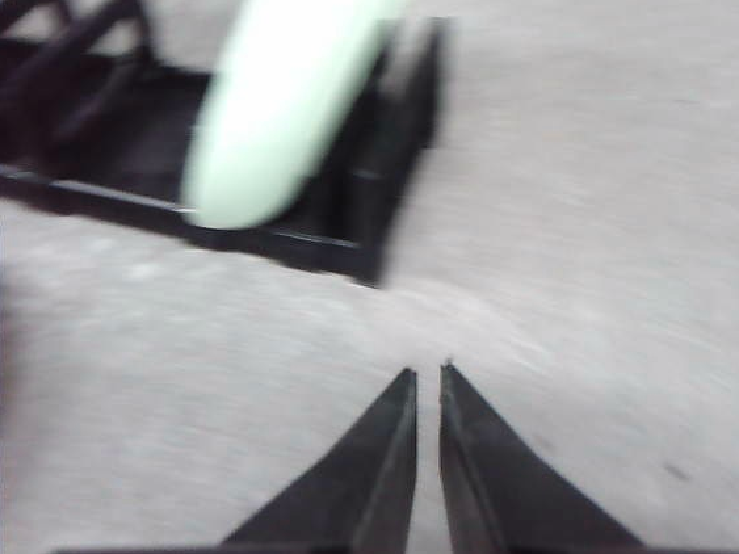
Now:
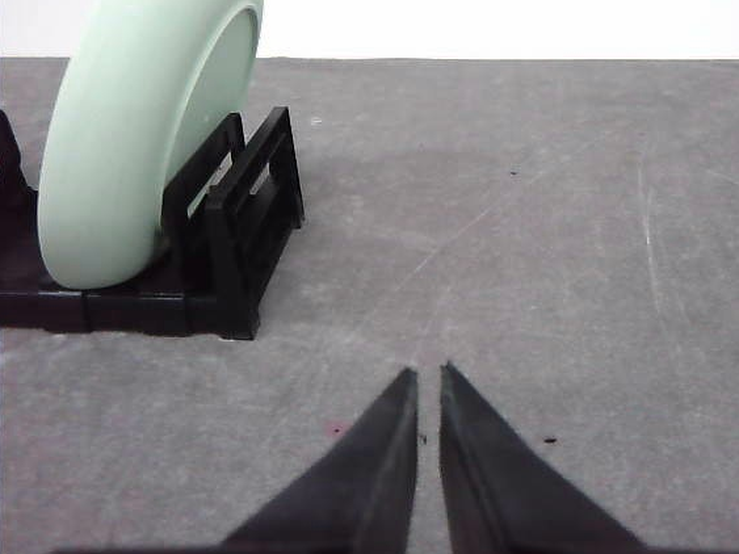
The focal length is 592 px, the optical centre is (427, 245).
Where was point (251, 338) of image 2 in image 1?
[379, 287]
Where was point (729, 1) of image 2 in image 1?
out of view
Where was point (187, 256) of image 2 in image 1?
[324, 202]
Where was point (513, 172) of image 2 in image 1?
[683, 100]
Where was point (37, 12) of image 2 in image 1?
out of view
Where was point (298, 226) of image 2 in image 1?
[430, 145]
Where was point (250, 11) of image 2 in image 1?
out of view
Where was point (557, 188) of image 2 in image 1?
[734, 132]
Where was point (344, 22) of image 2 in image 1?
out of view
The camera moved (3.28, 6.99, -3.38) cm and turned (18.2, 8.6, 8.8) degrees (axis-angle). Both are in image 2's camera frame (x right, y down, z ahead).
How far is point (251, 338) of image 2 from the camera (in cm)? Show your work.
Same point in image 1: (379, 287)
Lens distortion: small
With the camera's turn undone = (379, 287) rotated by (-18.2, -8.6, -8.8) degrees = (303, 506)
Parallax in y = 506 − 338 = 168 px
Pixels from centre = 506 − 245 = 261 px
Depth = (focal length × move down − pixels from centre × move ahead) ÷ parallax = (592 × 6.99 − 261 × (-3.38)) ÷ 168 = (4138.08 − (-882.18)) ÷ 168 = 5020.26 ÷ 168 = 29.9 cm
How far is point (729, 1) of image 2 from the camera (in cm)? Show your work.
Same point in image 1: out of view, so can't triangulate
Estimated depth ≈ 64.2 cm
